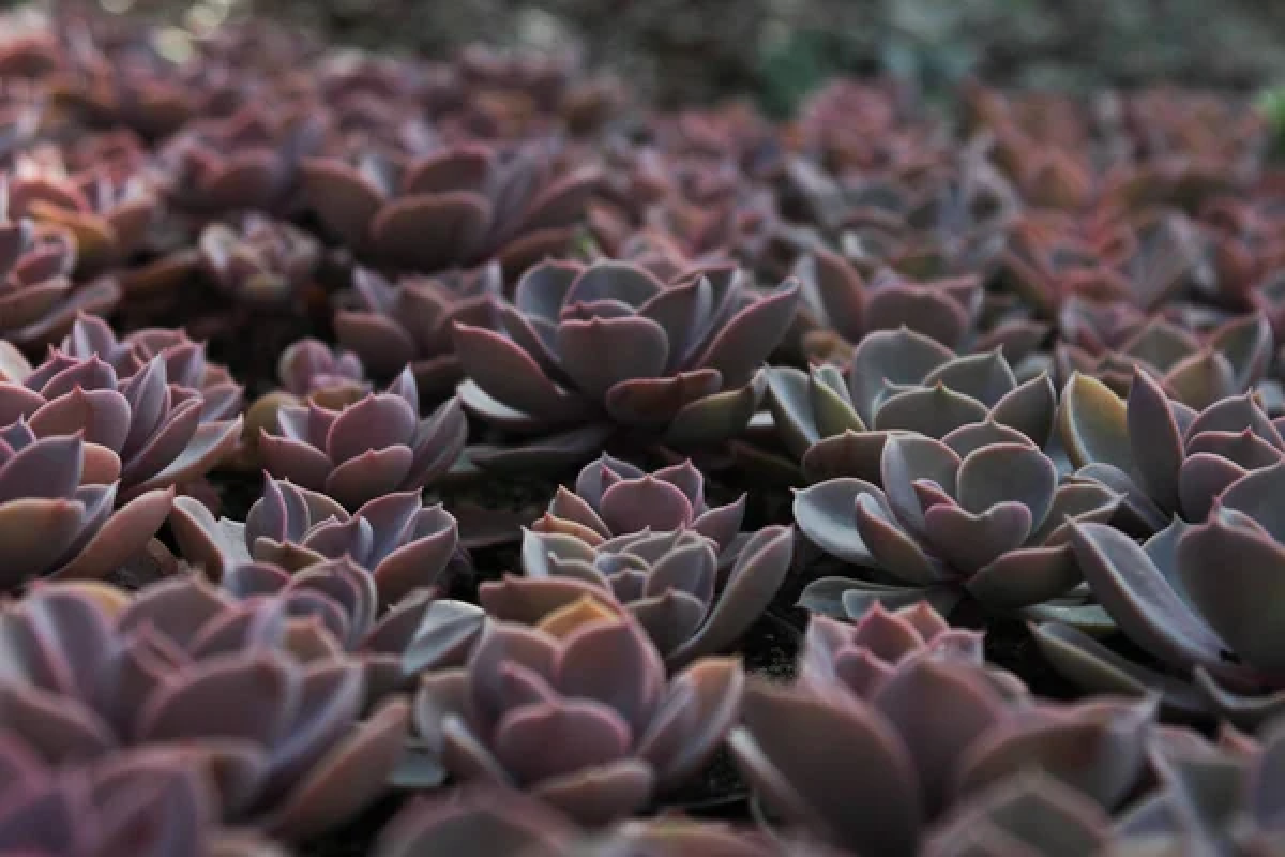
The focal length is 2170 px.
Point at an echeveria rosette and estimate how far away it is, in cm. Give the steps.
Position in the image: (620, 361)
Opposite edges: (461, 386), (782, 335)
Apparent span = √((782 − 461)² + (386 − 335)²) = 325 px
Actual span ≈ 12.0 cm
Distance = focal length × actual span / apparent span = 2170 × 12.0 / 325 = 80.1 cm
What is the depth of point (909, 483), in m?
0.724
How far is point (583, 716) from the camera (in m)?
0.602
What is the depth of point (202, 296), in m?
1.027
